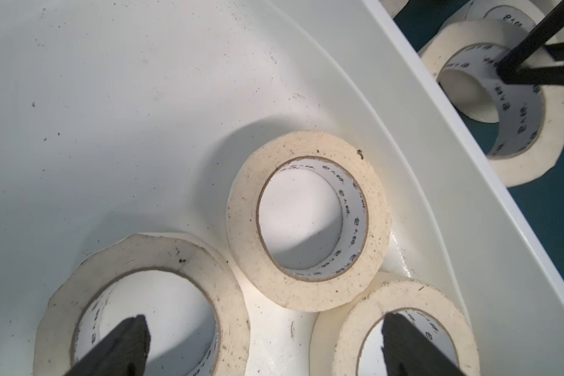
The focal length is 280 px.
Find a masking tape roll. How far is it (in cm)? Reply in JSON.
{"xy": [460, 56], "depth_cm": 20.8}
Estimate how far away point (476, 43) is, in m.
0.195
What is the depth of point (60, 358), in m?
0.141
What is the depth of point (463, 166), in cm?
15.8
